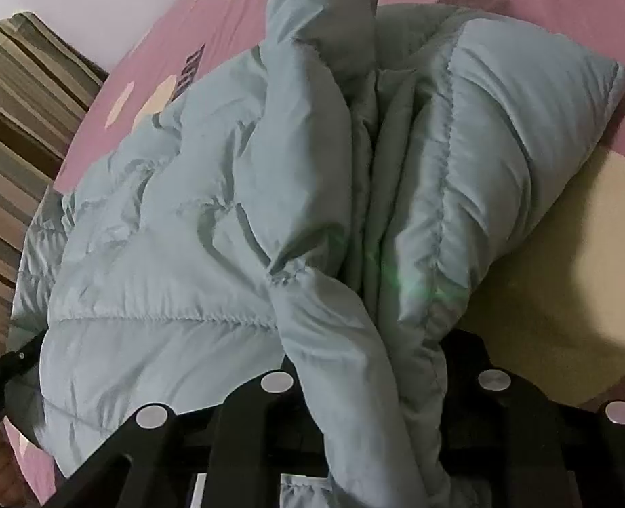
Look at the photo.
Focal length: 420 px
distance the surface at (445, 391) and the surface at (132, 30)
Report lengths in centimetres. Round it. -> roughly 111 centimetres
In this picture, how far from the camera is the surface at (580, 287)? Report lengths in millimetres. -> roughly 97 millimetres
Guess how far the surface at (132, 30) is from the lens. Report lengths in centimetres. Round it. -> roughly 87 centimetres
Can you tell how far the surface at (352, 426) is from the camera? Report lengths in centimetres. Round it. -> roughly 7 centimetres
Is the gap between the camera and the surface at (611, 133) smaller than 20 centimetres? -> yes
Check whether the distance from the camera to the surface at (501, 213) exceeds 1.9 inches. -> yes
